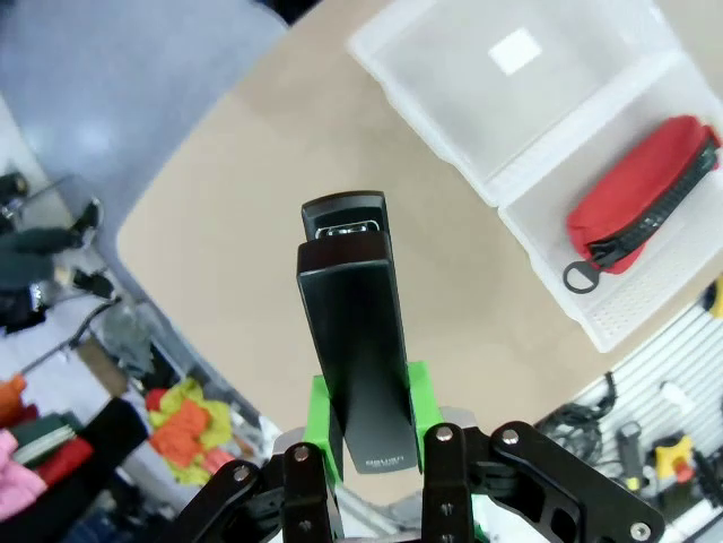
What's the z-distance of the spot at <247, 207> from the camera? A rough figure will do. ~481 mm
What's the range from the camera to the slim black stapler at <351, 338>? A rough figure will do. ~117 mm
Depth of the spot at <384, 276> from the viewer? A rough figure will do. ~108 mm
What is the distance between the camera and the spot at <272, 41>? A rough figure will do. ~1189 mm
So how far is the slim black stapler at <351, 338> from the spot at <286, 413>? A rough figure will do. ~502 mm
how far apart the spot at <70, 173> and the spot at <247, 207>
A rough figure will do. ~1546 mm
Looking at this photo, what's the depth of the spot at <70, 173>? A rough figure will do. ~1447 mm
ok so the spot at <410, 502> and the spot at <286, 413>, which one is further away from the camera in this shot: the spot at <410, 502>
